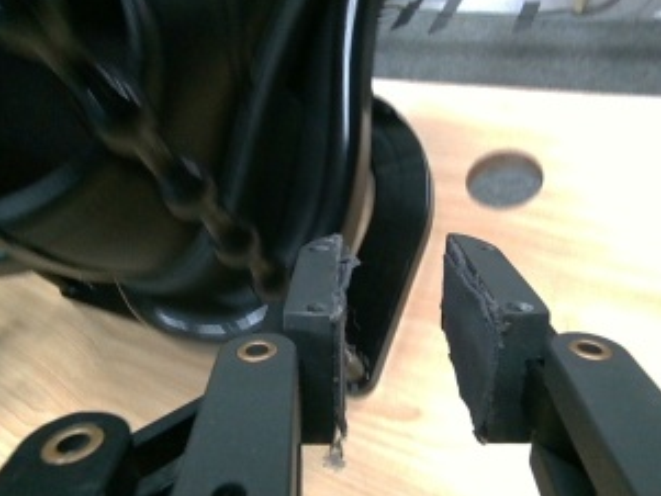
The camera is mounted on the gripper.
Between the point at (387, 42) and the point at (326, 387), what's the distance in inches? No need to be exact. 63 inches
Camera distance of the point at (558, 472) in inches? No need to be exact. 3 inches
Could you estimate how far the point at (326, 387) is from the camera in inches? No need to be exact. 3 inches
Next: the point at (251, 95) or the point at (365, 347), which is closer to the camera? the point at (251, 95)
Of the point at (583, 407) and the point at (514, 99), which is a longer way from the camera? the point at (514, 99)
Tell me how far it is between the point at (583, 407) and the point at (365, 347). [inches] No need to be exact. 8 inches
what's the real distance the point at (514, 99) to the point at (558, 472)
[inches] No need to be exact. 13 inches
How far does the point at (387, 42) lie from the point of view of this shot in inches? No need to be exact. 59 inches
